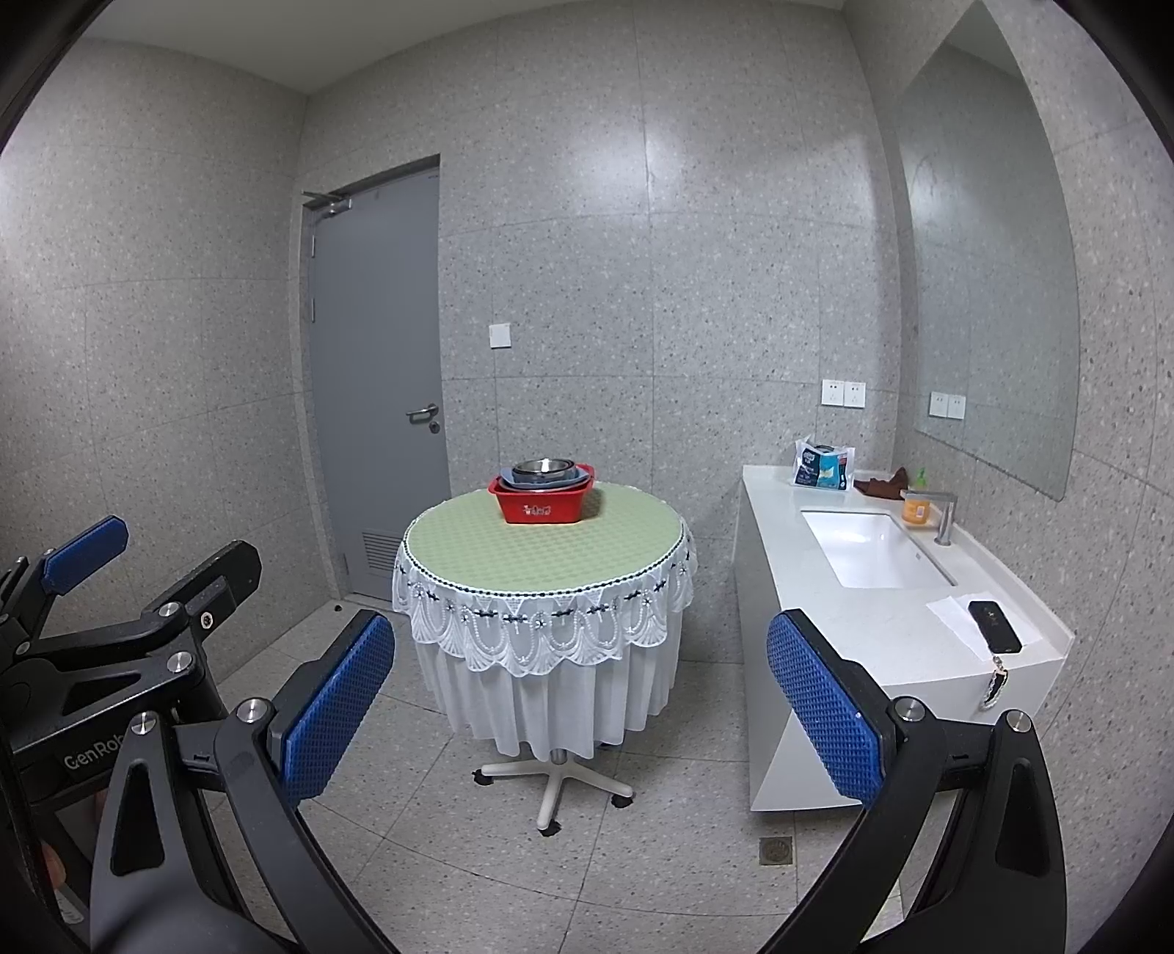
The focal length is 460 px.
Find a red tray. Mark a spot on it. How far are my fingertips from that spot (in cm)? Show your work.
Where the fingertips would meet: at (585, 606), depth: about 12.9 cm
Red tray: at (519, 505), depth: about 92.0 cm
Forward = object depth - fingertip depth = 92.0 - 12.9 = 79.1 cm
Right of the fingertips: about -12.7 cm
Down from the fingertips: about 1.4 cm
Distance = sqrt(forward^2 + right^2 + down^2) = sqrt(79.1^2 + (-12.7)^2 + 1.4^2) = 80.1 cm
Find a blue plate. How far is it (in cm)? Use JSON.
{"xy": [564, 485], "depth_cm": 91.3}
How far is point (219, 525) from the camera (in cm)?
150.2
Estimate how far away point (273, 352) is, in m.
1.739
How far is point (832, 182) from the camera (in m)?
1.131
